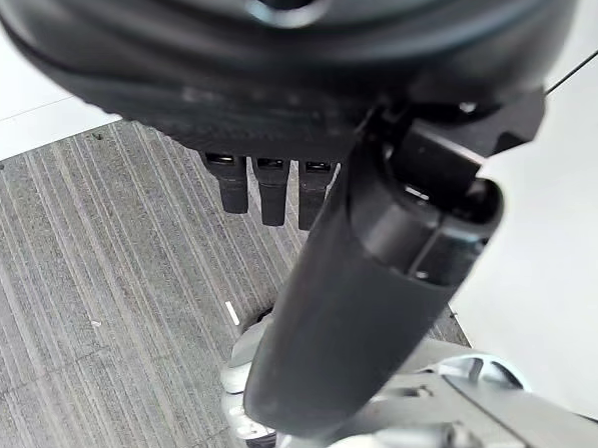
The spot at (516, 240) sits 0.408 m from the camera.
From the viewpoint of this photo, the spot at (25, 389) is 0.534 m away.
The depth of the spot at (523, 293) is 0.437 m.
Between the spot at (299, 284) and the spot at (561, 241), the one that lies farther from the camera is the spot at (561, 241).
From the viewpoint of this photo, the spot at (294, 285) is 0.072 m away.
The spot at (330, 247) sits 0.060 m from the camera.
Between the spot at (561, 241) and the spot at (294, 285), the distance is 0.419 m.
